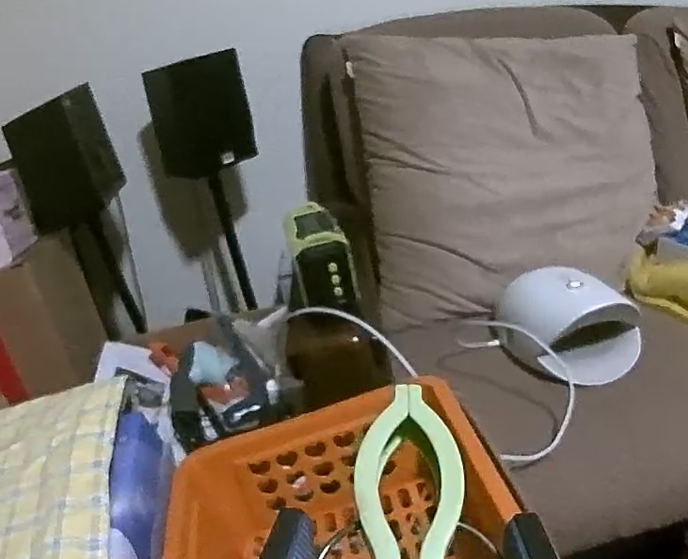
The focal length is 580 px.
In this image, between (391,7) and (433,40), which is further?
(391,7)

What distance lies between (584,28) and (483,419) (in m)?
0.819

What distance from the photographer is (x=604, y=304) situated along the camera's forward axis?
2.136 feet

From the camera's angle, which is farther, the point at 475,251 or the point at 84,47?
the point at 84,47

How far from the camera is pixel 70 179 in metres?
0.908

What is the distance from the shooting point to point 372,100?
3.145 feet

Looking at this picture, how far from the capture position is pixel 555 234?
35.10 inches

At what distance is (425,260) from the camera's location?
897 mm

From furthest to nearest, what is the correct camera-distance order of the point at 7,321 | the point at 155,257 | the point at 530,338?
the point at 155,257, the point at 7,321, the point at 530,338

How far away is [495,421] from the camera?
63.7 cm

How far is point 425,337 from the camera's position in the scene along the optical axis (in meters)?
0.852

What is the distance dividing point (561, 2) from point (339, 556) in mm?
1214

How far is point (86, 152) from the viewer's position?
0.904 m

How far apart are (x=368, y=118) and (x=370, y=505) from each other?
0.908 metres

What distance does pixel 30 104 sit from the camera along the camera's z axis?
1.120 meters

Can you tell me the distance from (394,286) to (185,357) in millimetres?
346

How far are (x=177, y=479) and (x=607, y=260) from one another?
0.750 m

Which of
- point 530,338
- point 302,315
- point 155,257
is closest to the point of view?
point 302,315

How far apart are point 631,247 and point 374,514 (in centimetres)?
92.1

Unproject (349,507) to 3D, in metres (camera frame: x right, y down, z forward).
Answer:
(0.003, 0.191, 0.463)

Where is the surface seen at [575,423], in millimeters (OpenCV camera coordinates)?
(262, 160, 605)

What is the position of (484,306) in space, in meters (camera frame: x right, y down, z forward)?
(0.216, 0.039, 0.879)

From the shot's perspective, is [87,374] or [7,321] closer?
[7,321]
